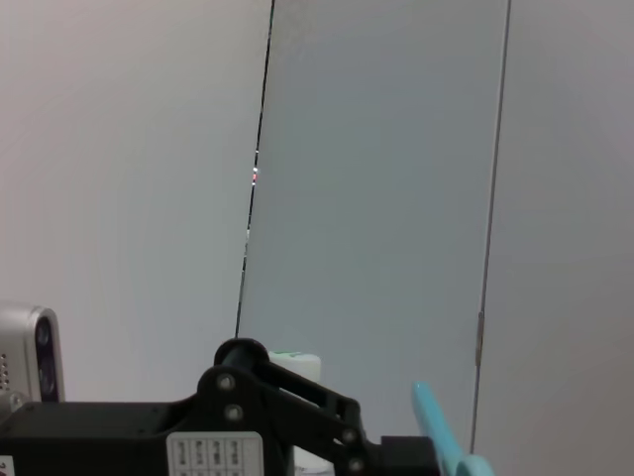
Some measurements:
the spot at pixel 181,70 range from camera (mm) = 789
the spot at pixel 369,209 depth from viewpoint (mm) = 675
the spot at pixel 567,298 camera range (mm) = 491
the spot at pixel 102,304 depth value (mm) = 739
estimated depth of the spot at pixel 362,155 (mm) = 695
depth reading for the spot at pixel 151,101 (mm) = 766
the spot at pixel 521,329 camera distance (mm) = 518
